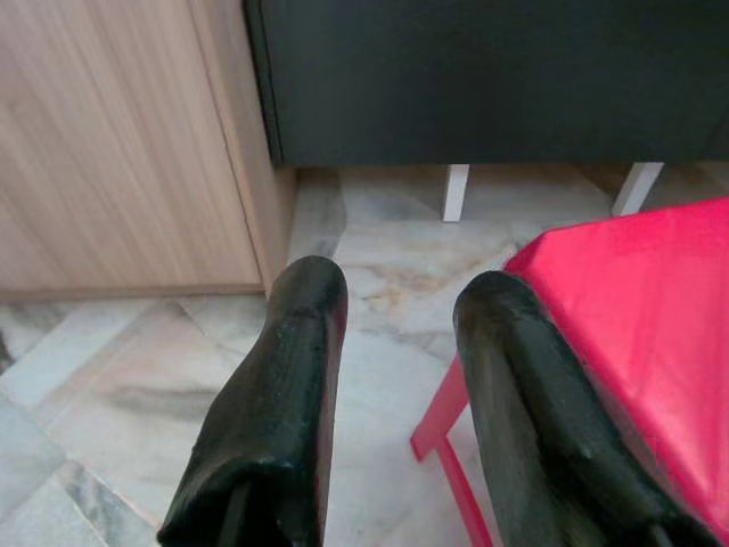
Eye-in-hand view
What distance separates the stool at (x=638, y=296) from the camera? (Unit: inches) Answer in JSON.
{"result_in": 13.3}
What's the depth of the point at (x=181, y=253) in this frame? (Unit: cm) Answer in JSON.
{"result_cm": 77.5}
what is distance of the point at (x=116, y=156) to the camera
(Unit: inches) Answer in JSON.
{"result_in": 25.0}
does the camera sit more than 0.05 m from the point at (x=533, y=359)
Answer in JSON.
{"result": true}
